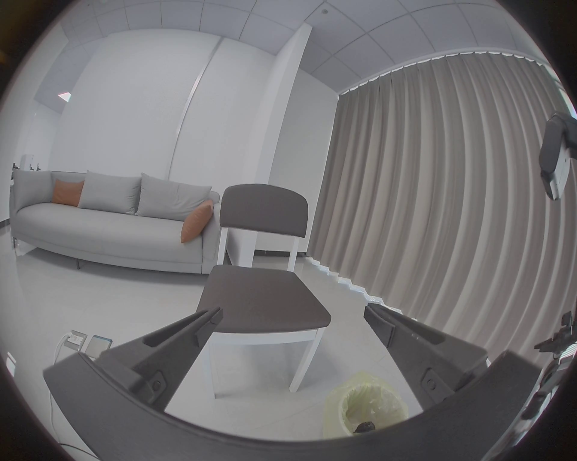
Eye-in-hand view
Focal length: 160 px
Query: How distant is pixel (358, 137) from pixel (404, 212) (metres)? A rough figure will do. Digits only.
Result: 1.3
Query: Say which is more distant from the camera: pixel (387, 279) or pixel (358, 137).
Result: pixel (358, 137)
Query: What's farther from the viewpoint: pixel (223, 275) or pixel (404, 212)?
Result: pixel (404, 212)
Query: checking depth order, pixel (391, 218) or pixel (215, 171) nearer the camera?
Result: pixel (391, 218)
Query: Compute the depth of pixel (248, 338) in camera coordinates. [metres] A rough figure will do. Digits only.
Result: 0.4
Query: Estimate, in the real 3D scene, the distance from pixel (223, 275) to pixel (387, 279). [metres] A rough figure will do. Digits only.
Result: 1.6
